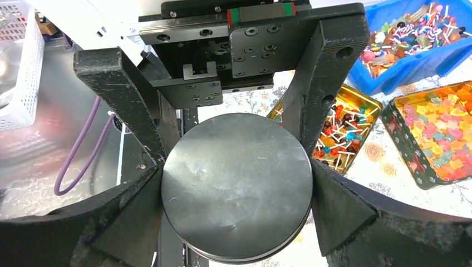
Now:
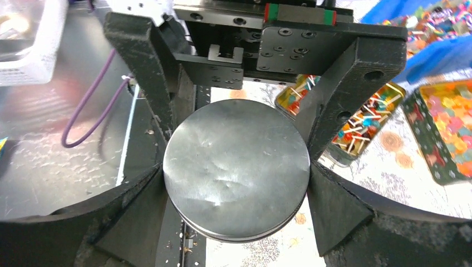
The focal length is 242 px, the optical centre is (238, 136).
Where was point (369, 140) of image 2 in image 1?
[354, 154]
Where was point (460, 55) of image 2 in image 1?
[428, 64]
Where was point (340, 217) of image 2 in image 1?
on the gripper
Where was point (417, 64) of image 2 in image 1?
[390, 77]
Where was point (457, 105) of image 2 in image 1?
[429, 112]
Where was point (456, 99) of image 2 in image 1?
[427, 106]
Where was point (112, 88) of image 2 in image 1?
[99, 124]
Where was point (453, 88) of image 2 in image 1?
[424, 96]
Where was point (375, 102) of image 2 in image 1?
[356, 116]
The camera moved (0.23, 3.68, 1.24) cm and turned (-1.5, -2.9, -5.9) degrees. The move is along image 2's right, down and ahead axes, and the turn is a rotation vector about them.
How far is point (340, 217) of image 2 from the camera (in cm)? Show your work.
In image 1: it moves with the camera, so can't triangulate
Depth by eye ≈ 9.3 cm
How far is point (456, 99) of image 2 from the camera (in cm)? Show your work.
In image 1: (427, 106)
Lens distortion: small
With the camera's turn undone = (427, 106) rotated by (1.5, 2.9, 5.9) degrees = (451, 119)
Disparity in y = 119 - 99 = 20 px
Pixels from centre = 119 - 136 = -17 px
Depth = (focal length · move down - pixels from centre · move ahead) / disparity = (242 · 3.68 - (-17) · 1.24) / 20 = (890.56 - (-21.08)) / 20 = 911.64 / 20 = 45.6 cm
